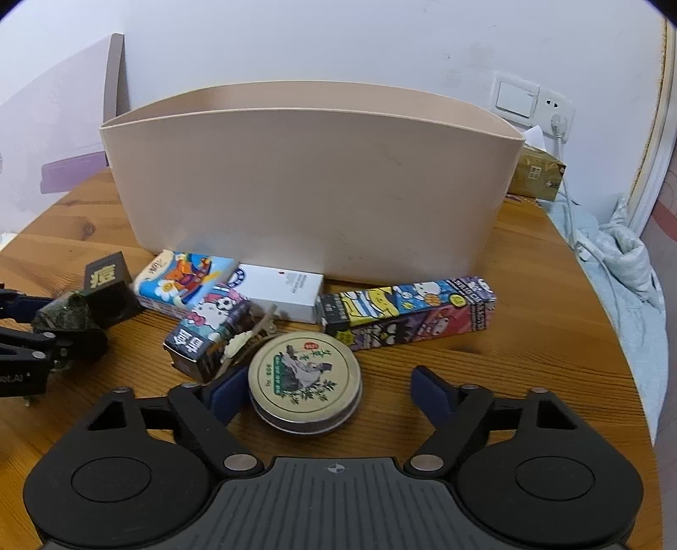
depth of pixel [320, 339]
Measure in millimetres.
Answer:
roughly 148 millimetres
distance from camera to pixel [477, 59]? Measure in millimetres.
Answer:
roughly 387 millimetres
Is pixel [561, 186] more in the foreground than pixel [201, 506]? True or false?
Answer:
false
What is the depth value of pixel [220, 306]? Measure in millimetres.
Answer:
roughly 166 millimetres
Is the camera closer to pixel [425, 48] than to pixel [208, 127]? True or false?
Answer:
false
